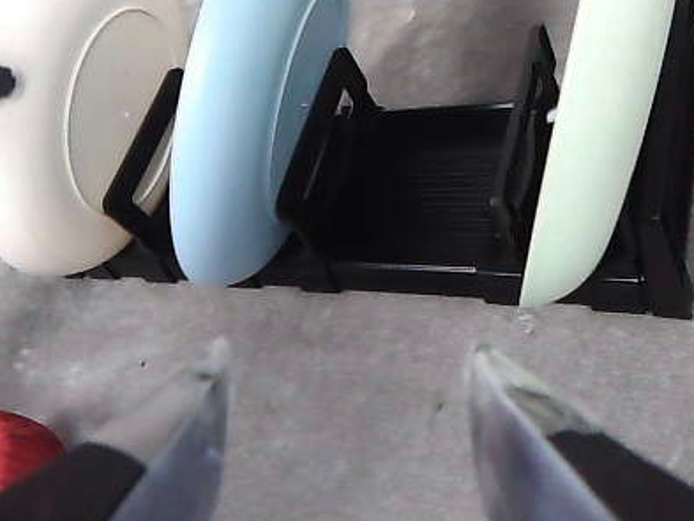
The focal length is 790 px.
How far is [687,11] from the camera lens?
0.322 meters

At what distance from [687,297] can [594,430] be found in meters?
0.258

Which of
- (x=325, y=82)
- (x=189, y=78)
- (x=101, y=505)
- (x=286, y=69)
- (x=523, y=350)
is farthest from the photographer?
(x=325, y=82)

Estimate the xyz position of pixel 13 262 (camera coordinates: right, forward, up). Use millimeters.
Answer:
(-179, 432, -1)

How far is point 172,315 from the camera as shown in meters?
0.483

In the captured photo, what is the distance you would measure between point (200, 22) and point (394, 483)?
0.215 metres

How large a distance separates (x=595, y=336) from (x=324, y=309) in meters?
0.145

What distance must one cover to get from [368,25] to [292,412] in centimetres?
27.8

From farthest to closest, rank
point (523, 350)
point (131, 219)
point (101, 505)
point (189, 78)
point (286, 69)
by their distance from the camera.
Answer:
point (131, 219) > point (523, 350) > point (286, 69) > point (189, 78) > point (101, 505)

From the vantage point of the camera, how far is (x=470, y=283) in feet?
1.260

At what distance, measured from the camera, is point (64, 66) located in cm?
41.1

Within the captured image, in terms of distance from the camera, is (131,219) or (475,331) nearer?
(475,331)

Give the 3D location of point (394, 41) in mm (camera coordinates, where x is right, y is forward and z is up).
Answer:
(32, 521, 146)

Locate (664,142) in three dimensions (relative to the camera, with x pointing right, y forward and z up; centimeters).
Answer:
(11.8, 29.4, 4.4)

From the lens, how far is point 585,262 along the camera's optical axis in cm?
26.6

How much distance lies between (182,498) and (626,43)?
181mm

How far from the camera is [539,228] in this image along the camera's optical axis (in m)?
0.245

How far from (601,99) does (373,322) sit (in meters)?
0.213

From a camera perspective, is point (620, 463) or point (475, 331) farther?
point (475, 331)

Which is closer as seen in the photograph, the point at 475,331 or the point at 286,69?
the point at 286,69

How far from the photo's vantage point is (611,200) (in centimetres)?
24.8

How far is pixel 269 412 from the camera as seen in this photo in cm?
41.5

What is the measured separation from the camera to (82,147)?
433mm
